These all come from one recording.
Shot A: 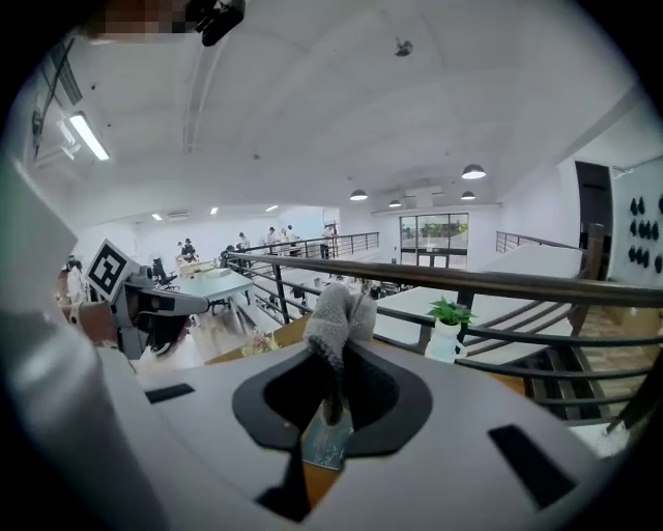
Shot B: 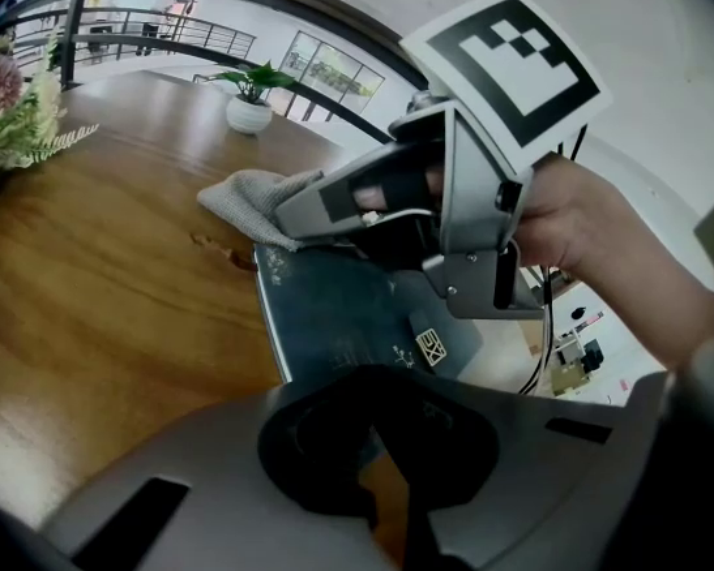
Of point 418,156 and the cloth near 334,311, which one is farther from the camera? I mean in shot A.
point 418,156

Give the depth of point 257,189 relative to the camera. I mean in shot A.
3.24 m

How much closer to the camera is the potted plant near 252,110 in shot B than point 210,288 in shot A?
1.18 m

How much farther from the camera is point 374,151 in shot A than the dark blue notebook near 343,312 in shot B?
3.15 m

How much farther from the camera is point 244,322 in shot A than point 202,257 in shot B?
2.01 m

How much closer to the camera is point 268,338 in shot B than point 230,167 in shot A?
2.45 m

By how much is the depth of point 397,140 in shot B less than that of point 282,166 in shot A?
3.04 m

